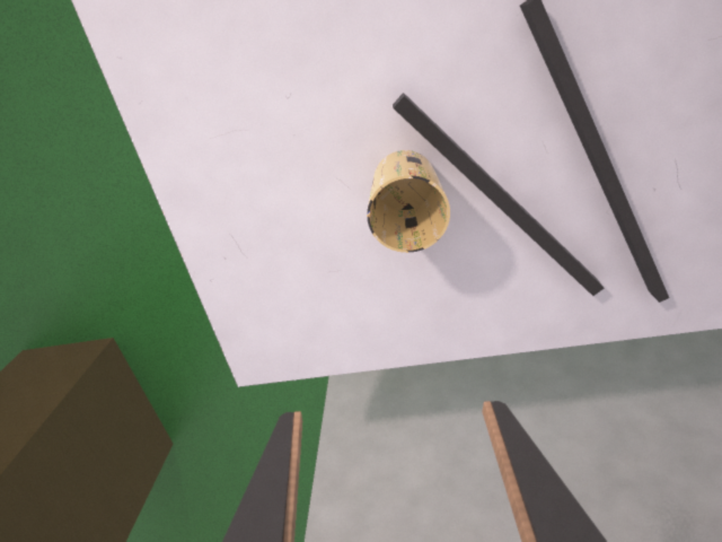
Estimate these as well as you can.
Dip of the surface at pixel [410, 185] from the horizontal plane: 0°
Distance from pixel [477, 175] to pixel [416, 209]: 58 mm
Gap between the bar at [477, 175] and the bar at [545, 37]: 35 mm
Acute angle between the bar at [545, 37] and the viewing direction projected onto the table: 39°
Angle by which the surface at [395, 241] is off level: 88°
